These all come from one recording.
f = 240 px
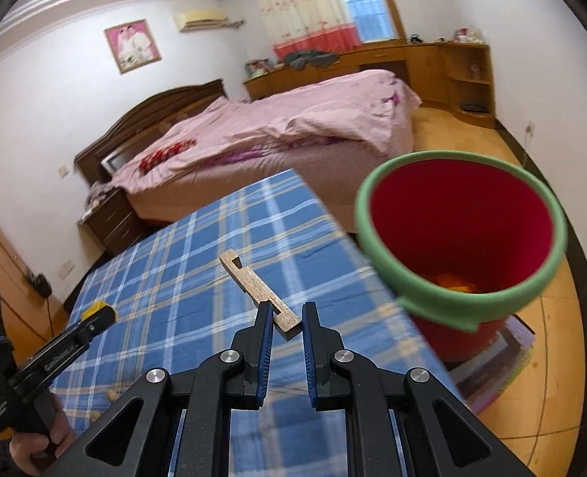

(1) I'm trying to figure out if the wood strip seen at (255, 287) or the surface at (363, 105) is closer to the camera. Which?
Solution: The wood strip seen at (255, 287)
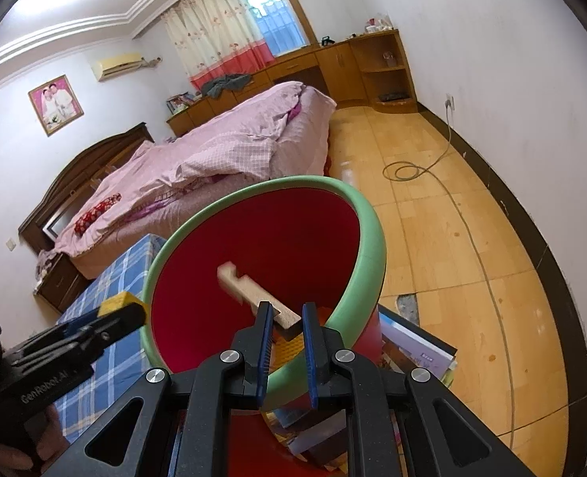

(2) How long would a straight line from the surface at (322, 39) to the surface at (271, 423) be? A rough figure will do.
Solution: 3465 mm
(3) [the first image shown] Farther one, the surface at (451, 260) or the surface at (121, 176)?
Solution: The surface at (121, 176)
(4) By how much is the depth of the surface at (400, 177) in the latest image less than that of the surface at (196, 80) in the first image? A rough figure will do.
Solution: 1174 mm
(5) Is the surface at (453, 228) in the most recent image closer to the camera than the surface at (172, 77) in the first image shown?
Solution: Yes
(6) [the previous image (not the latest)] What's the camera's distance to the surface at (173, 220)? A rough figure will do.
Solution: 1483 mm
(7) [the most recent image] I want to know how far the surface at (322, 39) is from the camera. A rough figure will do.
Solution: 2316 mm
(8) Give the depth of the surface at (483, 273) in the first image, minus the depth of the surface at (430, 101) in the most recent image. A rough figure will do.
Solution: -1073 mm
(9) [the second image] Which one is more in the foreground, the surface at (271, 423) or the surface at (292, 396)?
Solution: The surface at (292, 396)
